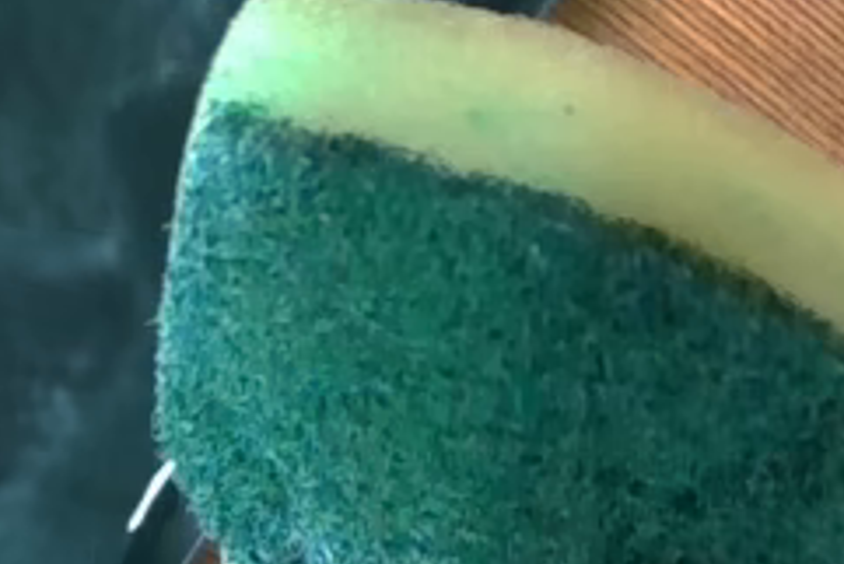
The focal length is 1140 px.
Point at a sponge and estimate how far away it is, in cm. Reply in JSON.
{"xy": [576, 383], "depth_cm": 7.9}
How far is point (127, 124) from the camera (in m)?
0.224
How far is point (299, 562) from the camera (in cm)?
8.2
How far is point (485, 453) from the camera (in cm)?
7.9
